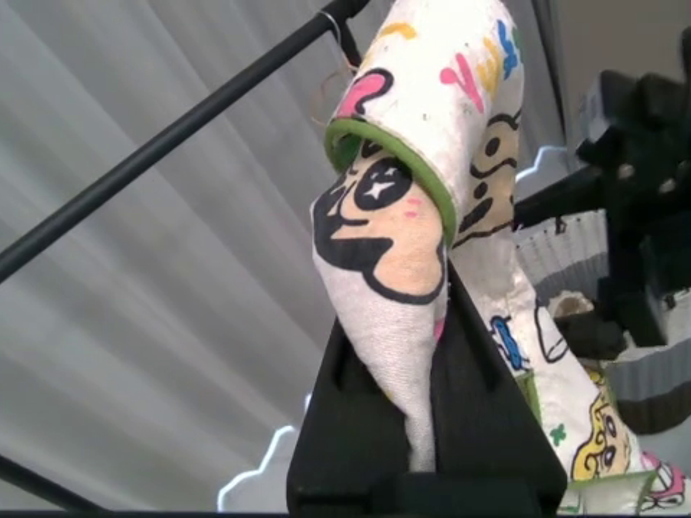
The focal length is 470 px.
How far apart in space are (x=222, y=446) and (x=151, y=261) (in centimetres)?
64.3

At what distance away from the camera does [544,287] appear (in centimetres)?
116.7

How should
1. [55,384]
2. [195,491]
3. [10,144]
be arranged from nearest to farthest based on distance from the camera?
1. [10,144]
2. [55,384]
3. [195,491]

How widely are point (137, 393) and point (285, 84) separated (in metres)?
0.895

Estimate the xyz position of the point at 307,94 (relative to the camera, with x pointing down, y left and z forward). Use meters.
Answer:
(-0.442, 0.101, 1.258)

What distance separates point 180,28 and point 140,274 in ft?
1.878

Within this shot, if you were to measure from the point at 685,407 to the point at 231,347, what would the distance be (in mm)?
1143

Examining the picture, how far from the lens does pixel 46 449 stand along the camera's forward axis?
1121 millimetres

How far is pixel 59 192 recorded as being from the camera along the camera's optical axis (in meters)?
0.988

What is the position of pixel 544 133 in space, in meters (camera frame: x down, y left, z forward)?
(-0.526, -0.833, 1.929)

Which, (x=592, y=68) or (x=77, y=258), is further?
(x=592, y=68)

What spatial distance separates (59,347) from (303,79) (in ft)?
2.902

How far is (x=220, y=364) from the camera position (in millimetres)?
1353

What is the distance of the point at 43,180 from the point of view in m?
0.965

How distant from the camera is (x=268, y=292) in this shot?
1.374 m

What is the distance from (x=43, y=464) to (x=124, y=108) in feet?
2.824

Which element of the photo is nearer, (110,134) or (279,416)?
(110,134)

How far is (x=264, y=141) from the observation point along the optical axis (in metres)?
1.225

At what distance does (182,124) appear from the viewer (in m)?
0.594

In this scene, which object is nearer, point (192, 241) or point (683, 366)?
point (683, 366)

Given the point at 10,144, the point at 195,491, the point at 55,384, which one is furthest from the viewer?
the point at 195,491

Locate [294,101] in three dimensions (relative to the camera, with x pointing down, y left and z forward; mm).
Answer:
(-416, 134, 1240)

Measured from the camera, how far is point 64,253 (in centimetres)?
103.3
